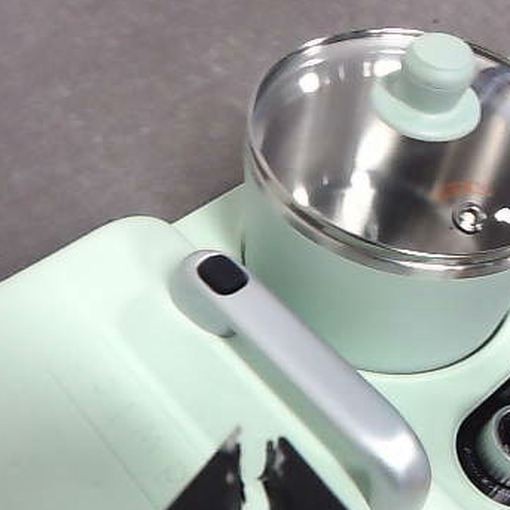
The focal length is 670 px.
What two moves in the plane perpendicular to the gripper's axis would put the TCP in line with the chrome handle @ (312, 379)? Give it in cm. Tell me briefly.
The gripper should go 2.2 centimetres right and 4.9 centimetres down.
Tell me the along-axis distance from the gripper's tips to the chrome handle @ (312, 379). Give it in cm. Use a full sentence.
Measured along the approach axis, the fingertips are short of the chrome handle @ (312, 379) by 11.9 centimetres.
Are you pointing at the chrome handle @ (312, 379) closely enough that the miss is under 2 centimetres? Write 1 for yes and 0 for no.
0
